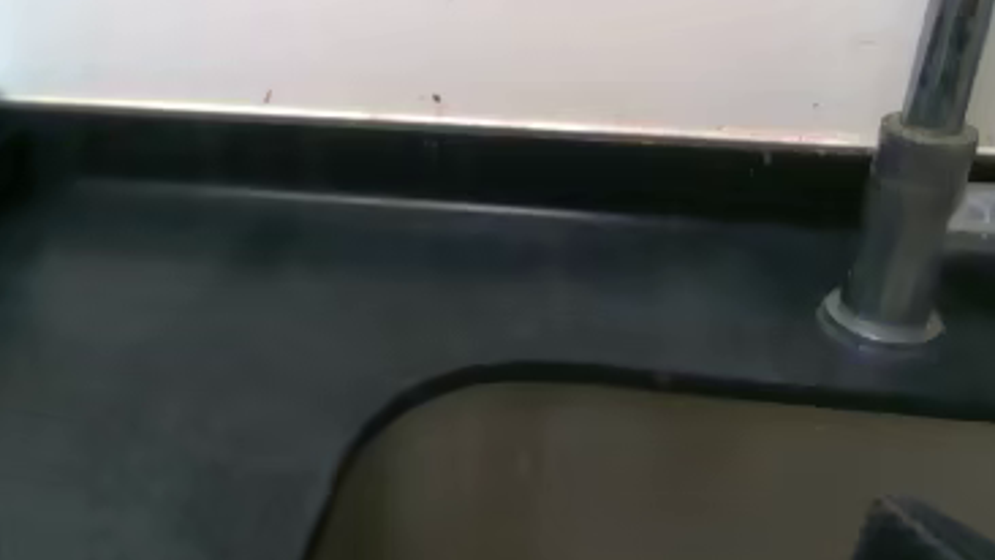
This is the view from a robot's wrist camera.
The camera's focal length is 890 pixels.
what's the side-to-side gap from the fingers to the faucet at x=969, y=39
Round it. 20 cm right
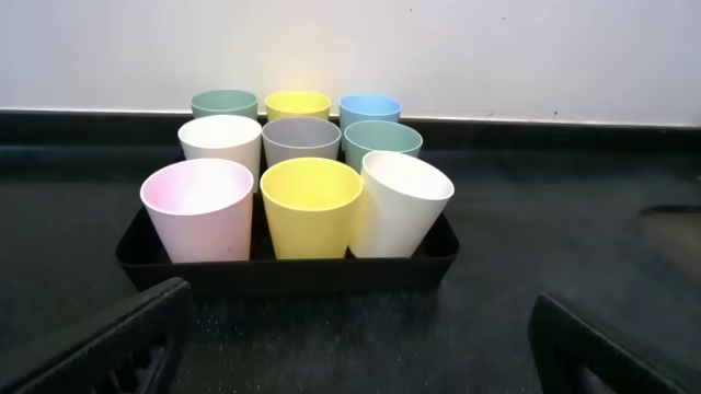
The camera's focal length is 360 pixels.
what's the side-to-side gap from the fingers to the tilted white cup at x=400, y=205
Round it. 3 cm right
